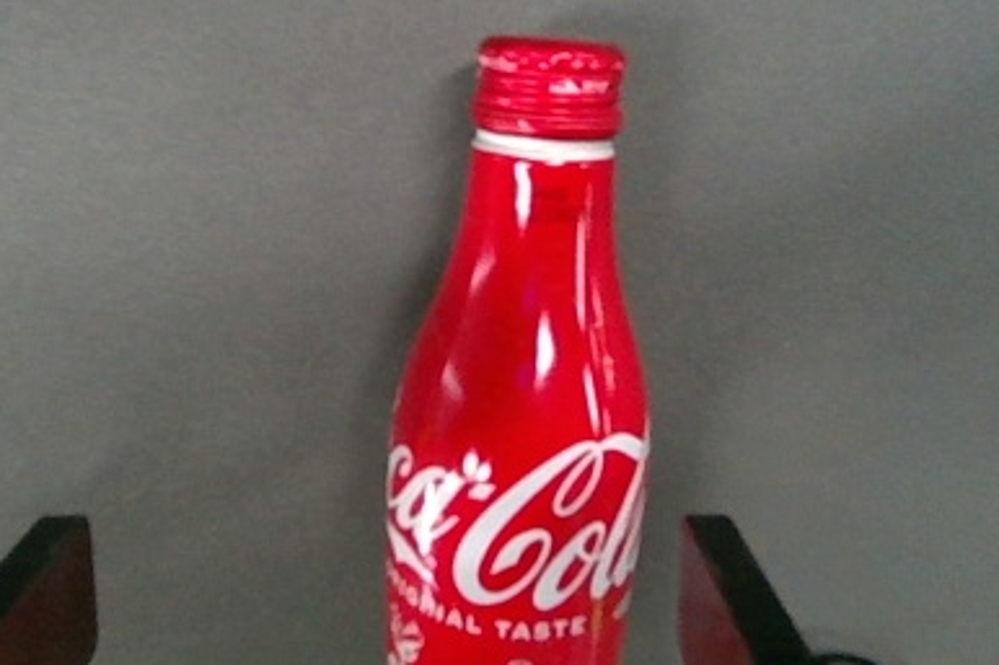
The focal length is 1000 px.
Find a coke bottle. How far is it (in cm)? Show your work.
Position in the image: (516, 477)
Endpoints: (394, 421), (647, 434)
Size in pixels = √((647 − 394)² + (434 − 421)²) = 253 px
Real size ≈ 4.6 cm
Distance from the camera = focal length × real size / size in pixels = 1000 × 4.6 / 253 = 18.2 cm
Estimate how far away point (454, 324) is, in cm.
17.9
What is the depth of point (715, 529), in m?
0.131
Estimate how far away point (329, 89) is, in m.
0.211
